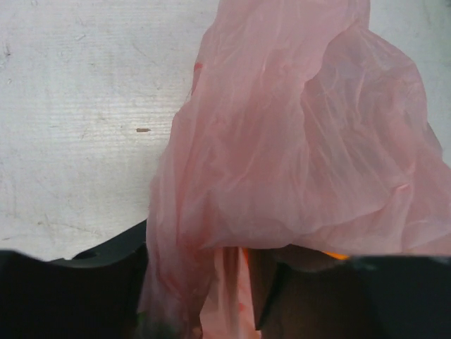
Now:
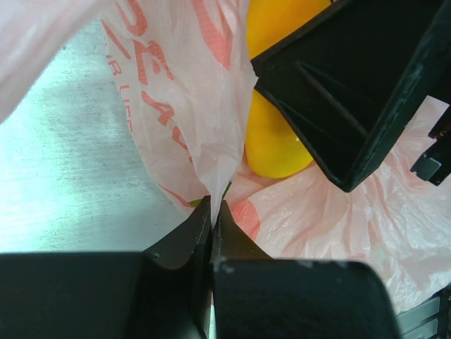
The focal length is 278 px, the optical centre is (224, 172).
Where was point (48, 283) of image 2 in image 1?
on the gripper
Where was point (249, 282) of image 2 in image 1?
on the gripper
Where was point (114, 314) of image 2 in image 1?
on the gripper
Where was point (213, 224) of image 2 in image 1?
on the gripper
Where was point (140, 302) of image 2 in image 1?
on the gripper
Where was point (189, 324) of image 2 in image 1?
on the gripper
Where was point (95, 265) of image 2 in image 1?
on the gripper
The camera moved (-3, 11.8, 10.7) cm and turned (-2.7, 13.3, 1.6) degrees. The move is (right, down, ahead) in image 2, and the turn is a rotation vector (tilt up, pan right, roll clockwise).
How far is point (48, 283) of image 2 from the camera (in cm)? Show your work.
In image 1: it moves with the camera, so can't triangulate
Depth ≈ 3.1 cm
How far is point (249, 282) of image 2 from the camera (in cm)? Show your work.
In image 1: it moves with the camera, so can't triangulate
Depth ≈ 3.1 cm
